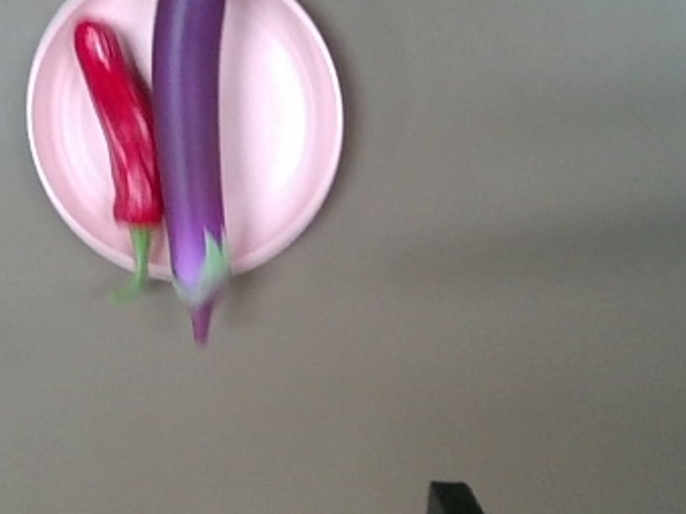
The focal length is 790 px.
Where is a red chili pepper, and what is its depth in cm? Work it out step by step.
Location: (122, 100)
Edge pixels: (105, 26), (145, 281)
Size in the image = sqrt((145 - 105)**2 + (281 - 26)**2) = 258 px
Physical size ~ 16.1 cm
Depth = focal length * physical size / size in the image = 790 * 16.1 / 258 = 49.3 cm
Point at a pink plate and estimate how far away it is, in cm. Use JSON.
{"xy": [278, 86], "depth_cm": 49.1}
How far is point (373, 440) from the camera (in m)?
0.534
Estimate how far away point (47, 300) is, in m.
0.542
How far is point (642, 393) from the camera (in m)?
0.506
